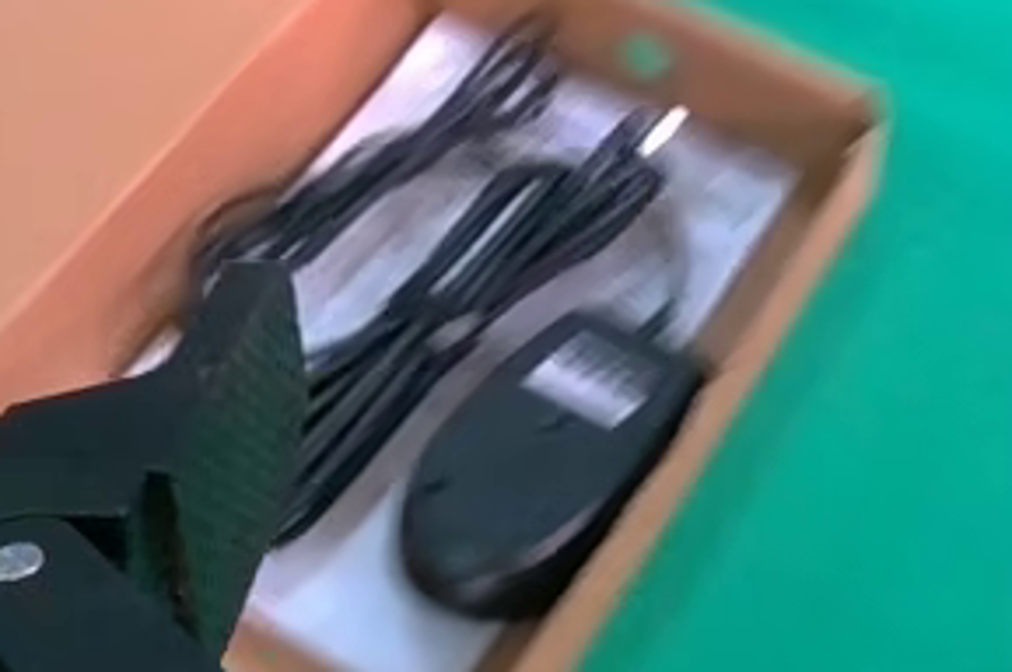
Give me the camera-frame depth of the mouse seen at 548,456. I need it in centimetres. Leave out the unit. 39.5
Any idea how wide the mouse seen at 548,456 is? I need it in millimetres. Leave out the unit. 51
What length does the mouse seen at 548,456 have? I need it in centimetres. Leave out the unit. 8.6
